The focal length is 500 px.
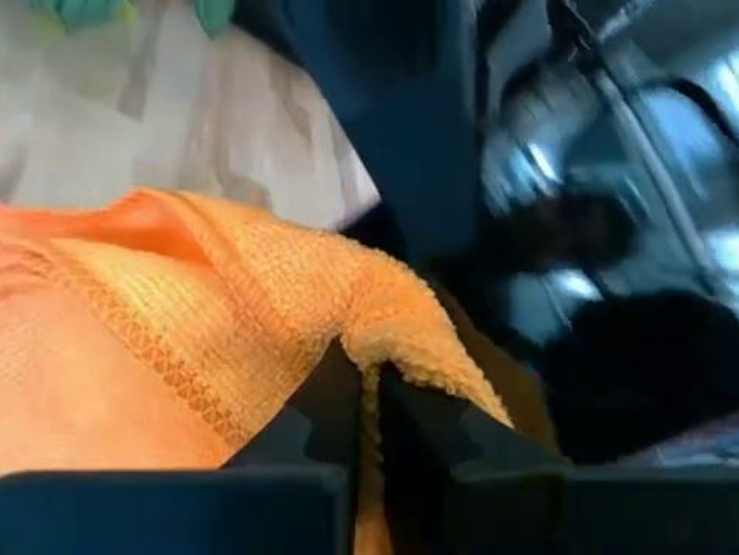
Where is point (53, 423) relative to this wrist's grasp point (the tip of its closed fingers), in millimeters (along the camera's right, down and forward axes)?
(-91, 24, 26)

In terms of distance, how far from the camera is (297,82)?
17.27 inches

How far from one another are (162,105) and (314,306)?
25.2cm

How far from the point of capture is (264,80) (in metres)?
0.398

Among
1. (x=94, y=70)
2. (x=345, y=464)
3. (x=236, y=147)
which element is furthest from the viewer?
(x=236, y=147)

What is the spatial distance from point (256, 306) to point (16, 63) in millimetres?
227

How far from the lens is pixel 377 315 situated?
9.0cm

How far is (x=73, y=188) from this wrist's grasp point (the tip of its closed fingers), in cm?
18.7

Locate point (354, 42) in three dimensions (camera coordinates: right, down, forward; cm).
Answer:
(-0.3, -4.9, 10.4)

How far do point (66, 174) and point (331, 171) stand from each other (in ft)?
0.715

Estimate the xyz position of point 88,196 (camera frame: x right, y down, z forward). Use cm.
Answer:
(-13.3, -3.8, 22.4)

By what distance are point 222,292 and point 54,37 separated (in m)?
0.246

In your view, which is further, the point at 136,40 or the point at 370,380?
the point at 136,40

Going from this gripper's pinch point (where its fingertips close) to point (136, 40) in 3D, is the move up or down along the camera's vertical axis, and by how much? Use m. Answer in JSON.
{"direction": "up", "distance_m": 0.172}

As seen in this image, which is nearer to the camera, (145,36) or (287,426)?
(287,426)

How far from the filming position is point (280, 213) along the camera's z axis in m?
0.328

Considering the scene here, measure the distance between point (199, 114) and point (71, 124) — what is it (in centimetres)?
9.2

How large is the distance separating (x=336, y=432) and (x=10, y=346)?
0.404ft

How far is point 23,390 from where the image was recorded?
13.5cm

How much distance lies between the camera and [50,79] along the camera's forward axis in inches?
9.48

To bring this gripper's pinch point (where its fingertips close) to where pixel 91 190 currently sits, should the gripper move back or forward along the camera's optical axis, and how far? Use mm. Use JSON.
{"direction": "forward", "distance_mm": 118}

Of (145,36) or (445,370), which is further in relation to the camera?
(145,36)

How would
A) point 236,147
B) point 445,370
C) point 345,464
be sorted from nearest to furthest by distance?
point 345,464
point 445,370
point 236,147

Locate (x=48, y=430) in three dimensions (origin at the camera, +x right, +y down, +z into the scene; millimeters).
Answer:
(-93, 45, 136)

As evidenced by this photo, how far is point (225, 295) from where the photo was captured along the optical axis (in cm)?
10.8

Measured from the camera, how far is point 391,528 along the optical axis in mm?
83

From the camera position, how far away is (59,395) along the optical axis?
0.136 meters
